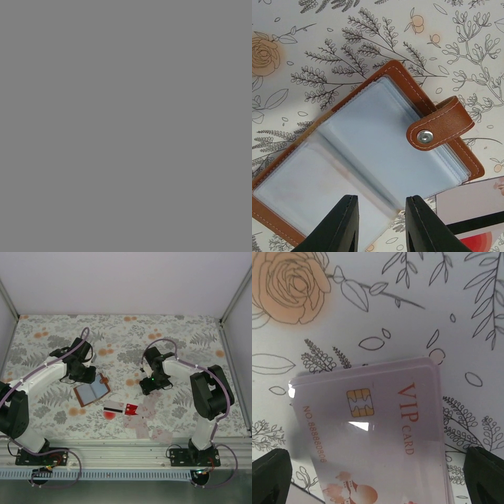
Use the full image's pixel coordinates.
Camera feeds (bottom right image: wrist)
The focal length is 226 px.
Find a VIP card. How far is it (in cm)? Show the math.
Location: (382, 431)
Opposite edges: (305, 445), (443, 430)
Size in pixels = sqrt((443 - 305)^2 + (445 - 430)^2) = 139 px
Physical size ≈ 5.9 cm
Distance from the camera = focal length * physical size / size in pixels = 226 * 5.9 / 139 = 9.6 cm
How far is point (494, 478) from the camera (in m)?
0.07
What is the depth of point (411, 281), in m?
0.07
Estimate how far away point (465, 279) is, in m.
0.07
